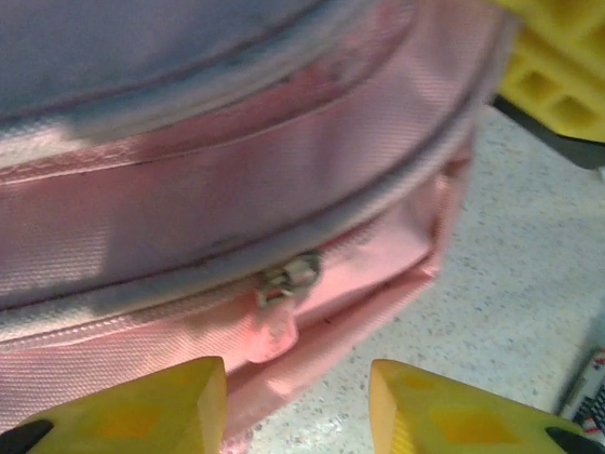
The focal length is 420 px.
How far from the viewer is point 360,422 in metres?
0.234

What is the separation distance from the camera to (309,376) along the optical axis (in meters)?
0.121

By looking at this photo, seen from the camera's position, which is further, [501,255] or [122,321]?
[501,255]

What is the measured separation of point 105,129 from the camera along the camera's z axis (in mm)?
59

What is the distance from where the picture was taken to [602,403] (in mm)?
284

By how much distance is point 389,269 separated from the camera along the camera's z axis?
12.1 centimetres

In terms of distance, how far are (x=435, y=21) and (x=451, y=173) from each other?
0.183 feet

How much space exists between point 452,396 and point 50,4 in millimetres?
91

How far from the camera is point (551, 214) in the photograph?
311mm

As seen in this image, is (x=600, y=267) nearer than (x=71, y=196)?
No

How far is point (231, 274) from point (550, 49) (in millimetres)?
80

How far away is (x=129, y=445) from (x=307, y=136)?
2.20 inches

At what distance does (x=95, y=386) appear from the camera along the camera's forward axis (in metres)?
0.095

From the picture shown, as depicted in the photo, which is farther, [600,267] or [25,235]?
[600,267]

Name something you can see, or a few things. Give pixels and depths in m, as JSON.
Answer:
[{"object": "bag", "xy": [216, 185], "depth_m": 0.075}]

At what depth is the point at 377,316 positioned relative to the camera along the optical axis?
12.5 centimetres

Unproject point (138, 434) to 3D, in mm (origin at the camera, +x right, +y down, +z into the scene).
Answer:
(-29, 36, 72)

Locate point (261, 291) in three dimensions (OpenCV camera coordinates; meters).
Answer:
(-0.008, 0.013, 0.085)
